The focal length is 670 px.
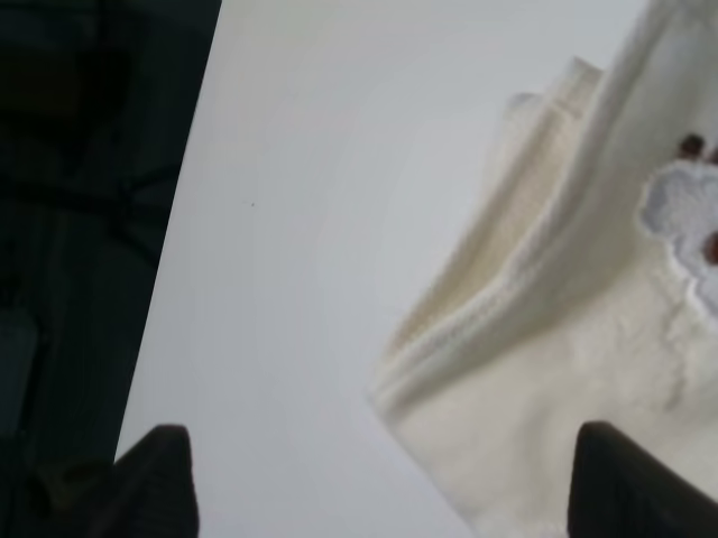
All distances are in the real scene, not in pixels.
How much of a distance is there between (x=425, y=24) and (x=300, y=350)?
6.18 inches

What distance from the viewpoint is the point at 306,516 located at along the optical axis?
30.1 cm

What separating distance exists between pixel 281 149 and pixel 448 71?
126mm

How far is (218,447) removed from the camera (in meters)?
0.378

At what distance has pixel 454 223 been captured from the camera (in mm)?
252

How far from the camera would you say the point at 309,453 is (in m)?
0.306

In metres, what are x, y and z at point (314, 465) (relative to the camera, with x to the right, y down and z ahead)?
(-0.019, 0.085, 0.302)

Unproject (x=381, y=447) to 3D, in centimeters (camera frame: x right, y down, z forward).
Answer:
(1.0, 6.9, 26.7)

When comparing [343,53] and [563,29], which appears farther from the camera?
[343,53]

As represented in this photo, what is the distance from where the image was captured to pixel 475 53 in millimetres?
257

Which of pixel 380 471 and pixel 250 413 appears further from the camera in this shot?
pixel 250 413

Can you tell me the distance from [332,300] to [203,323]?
13.6 centimetres

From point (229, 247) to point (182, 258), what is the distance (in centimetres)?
6.8

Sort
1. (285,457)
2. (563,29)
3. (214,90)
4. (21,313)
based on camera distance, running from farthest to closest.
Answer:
(21,313)
(214,90)
(285,457)
(563,29)

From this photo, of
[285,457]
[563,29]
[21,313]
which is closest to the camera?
[563,29]

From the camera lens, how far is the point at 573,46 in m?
0.220

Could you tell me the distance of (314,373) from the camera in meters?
0.312

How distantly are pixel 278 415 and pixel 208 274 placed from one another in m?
0.124

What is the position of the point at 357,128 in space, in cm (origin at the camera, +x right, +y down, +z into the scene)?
(0.0, -6.7, 31.1)

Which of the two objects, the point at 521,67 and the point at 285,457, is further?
the point at 285,457

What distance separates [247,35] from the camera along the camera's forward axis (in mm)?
418

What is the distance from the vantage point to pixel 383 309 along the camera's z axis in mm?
278

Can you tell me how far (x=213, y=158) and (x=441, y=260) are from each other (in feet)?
0.758
